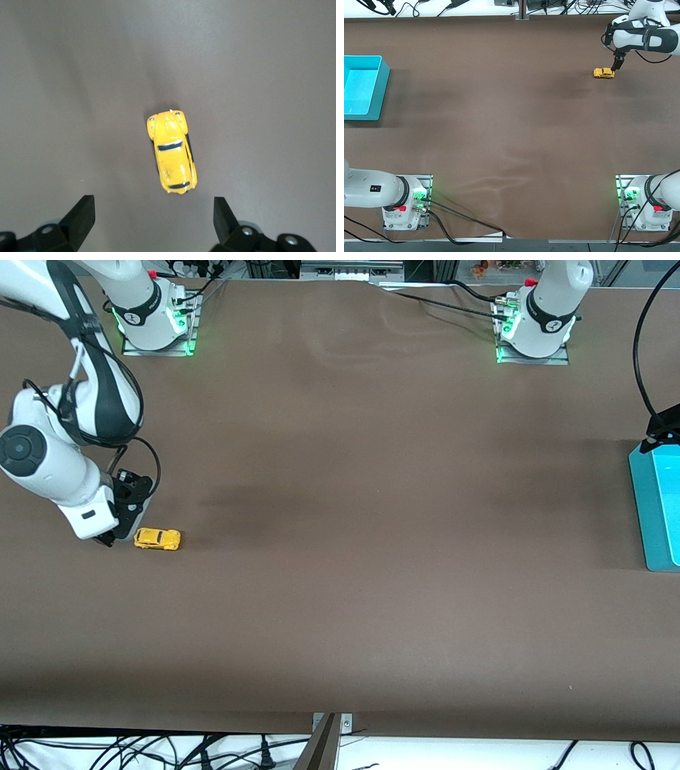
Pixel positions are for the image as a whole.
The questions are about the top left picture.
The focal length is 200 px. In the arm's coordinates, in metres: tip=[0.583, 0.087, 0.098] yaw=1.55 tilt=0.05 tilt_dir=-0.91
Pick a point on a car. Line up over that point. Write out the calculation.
Car: pixel (171, 153)
Going straight down, the gripper lands at: (161, 170)
Gap right in the picture ≈ 0.012 m
Gap up in the picture ≈ 0.019 m
Picture right, in the arm's axes = (cos(yaw), sin(yaw)) = (cos(1.55), sin(1.55)) = (0.021, 1.000)
Picture up, in the arm's axes = (-sin(yaw), cos(yaw)) = (-1.000, 0.021)
Move = gap right × picture right + gap up × picture up = 0.012 × (0.021, 1.000) + 0.019 × (-1.000, 0.021) = (-0.019, 0.012) m
Target = tip + move = (0.583, 0.087) + (-0.019, 0.012) = (0.564, 0.099) m
Length of the move = √((-0.019)² + 0.012²) = 0.022 m
Lined up before the move (within 0.02 m)? 0.022 ≥ 0.02, so no
